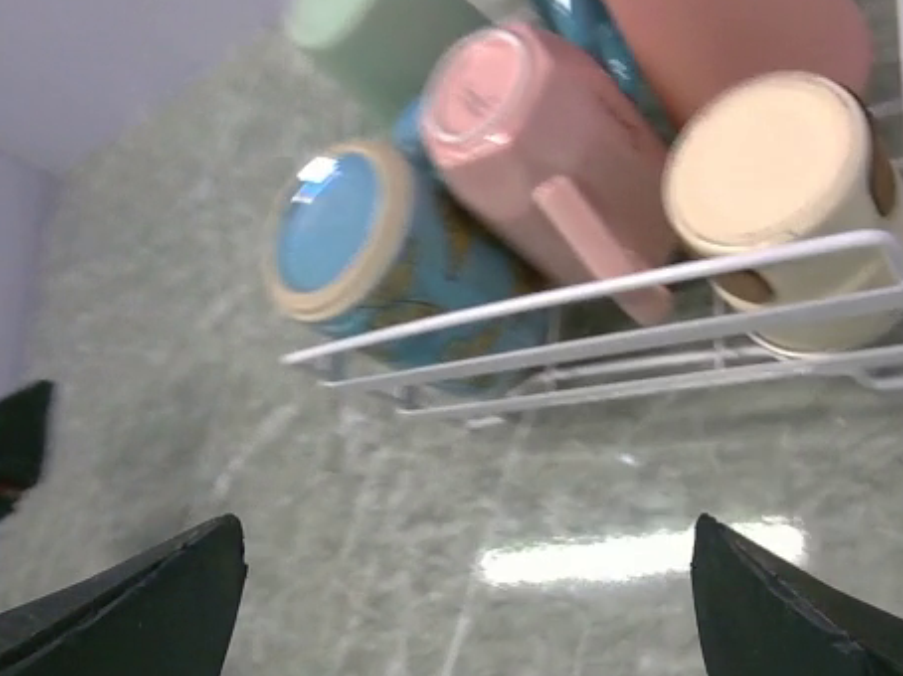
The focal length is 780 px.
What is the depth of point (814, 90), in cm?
24.2
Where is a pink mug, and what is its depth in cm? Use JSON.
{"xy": [536, 136], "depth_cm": 28.2}
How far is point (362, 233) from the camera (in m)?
0.309
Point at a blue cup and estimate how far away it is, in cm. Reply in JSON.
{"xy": [376, 249], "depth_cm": 30.4}
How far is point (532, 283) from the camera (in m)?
0.369
